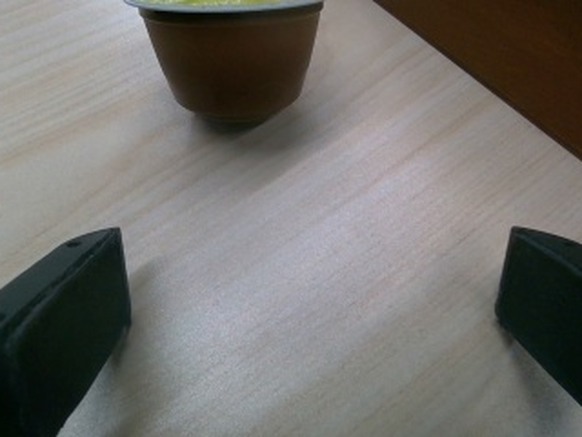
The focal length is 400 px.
1. How far away does pixel (313, 354) sit from the point where this was shot?
A: 42 mm
B: 144 mm
C: 63 mm
D: 95 mm
D: 95 mm
2. What distance separates pixel (301, 215) from the camera?
A: 233 mm
B: 112 mm
B: 112 mm
3. Depth reading at pixel (230, 290)?
A: 46 mm
B: 101 mm
C: 68 mm
B: 101 mm
